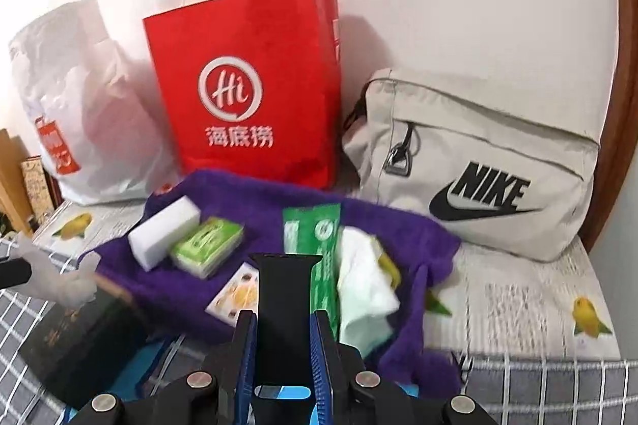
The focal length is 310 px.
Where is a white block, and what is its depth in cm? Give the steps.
Pixel: (153, 236)
Endpoints: (151, 217), (175, 243)
Apparent span = √((175 − 151)² + (243 − 217)²) = 35 px
Actual span ≈ 3.8 cm
Depth = focal length × actual span / apparent span = 310 × 3.8 / 35 = 33.7 cm
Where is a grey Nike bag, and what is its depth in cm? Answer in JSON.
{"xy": [473, 154], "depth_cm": 28.5}
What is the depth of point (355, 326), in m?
0.216
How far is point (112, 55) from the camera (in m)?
0.340
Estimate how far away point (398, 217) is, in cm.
33.7
